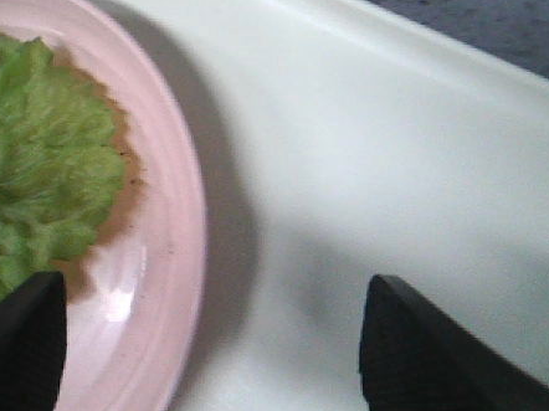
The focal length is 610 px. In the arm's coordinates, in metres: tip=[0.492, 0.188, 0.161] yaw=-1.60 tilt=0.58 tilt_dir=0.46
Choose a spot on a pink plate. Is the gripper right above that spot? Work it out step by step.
Pink plate: at (134, 316)
Where the gripper would land: (291, 292)
Offset right in the picture: about -0.057 m
Offset up in the picture: about -0.011 m
Picture right, in the arm's axes = (cos(yaw), sin(yaw)) = (cos(-1.60), sin(-1.60)) = (-0.029, -1.000)
Picture up, in the arm's axes = (-sin(yaw), cos(yaw)) = (1.000, -0.029)
Move = offset right * picture right + offset up * picture up = -0.057 * (-0.029, -1.000) + (-0.011) * (1.000, -0.029) = (-0.009, 0.057) m
Goal = tip + move = (0.492, 0.188) + (-0.009, 0.057) = (0.483, 0.245) m
Distance to move = sqrt((-0.009)^2 + 0.057^2) = 0.058 m
Lined up (within 0.02 m)? 0.058 >= 0.02, so no
